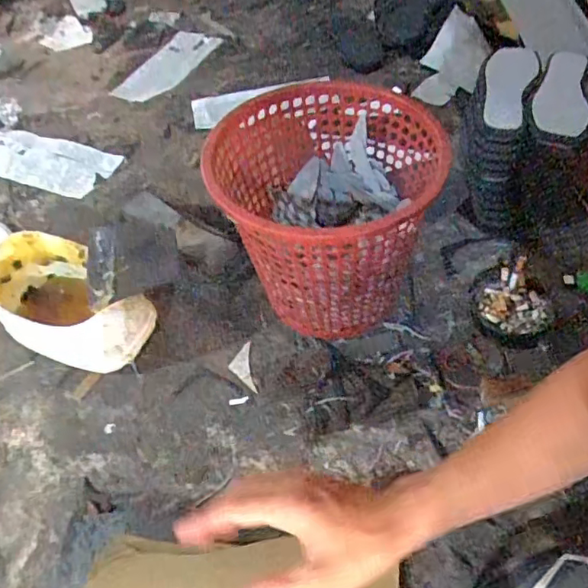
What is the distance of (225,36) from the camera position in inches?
48.45

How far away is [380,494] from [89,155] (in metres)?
0.876

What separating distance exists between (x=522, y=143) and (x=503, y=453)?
1.713 ft

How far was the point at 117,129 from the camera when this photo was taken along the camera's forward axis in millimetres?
1115

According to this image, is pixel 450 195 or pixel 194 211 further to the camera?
pixel 194 211

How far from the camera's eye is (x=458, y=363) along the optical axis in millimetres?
668

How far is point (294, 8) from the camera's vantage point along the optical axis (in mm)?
1252

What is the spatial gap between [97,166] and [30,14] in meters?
0.798

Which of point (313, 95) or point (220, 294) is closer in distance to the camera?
point (313, 95)

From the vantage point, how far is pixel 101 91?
3.887ft

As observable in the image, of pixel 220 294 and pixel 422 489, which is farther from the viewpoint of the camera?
pixel 220 294

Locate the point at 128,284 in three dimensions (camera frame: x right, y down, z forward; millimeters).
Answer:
(-194, -11, 665)

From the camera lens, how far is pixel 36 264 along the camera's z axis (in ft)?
2.542

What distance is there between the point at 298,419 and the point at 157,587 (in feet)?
0.748

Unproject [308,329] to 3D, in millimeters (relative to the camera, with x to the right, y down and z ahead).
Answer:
(19, 43, 692)

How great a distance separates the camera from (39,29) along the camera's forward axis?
1416mm

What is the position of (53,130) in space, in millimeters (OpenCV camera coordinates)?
(-480, -329, 1125)

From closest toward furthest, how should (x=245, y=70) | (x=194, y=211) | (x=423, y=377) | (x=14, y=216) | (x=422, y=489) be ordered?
(x=422, y=489)
(x=423, y=377)
(x=194, y=211)
(x=14, y=216)
(x=245, y=70)

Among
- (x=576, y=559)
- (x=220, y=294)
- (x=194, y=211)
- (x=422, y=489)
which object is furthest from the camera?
(x=194, y=211)

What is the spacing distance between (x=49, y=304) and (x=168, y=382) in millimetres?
229

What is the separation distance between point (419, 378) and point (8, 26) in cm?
144.4

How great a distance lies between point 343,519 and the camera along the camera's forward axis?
390 mm

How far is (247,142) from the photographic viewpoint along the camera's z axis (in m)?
0.659
